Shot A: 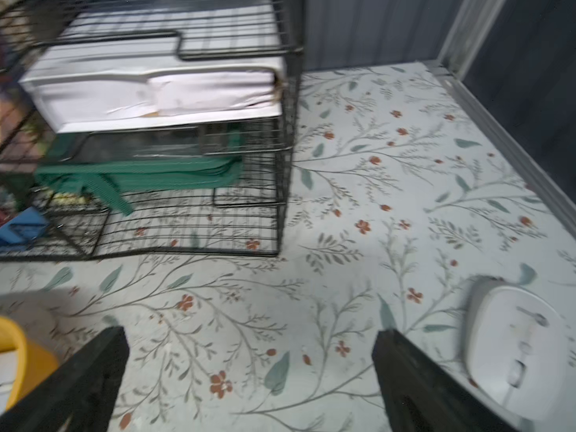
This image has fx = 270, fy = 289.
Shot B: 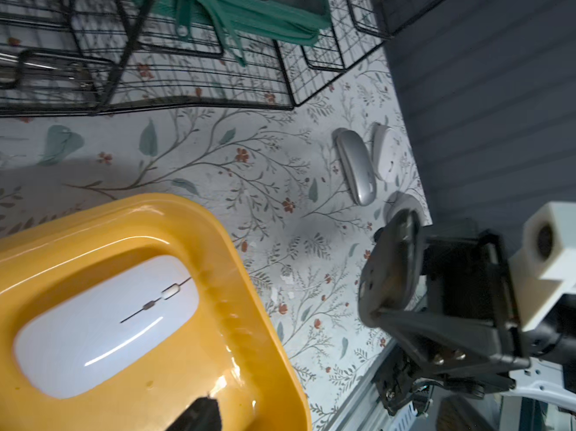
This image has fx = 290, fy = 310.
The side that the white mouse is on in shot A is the right.
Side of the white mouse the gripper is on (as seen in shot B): right
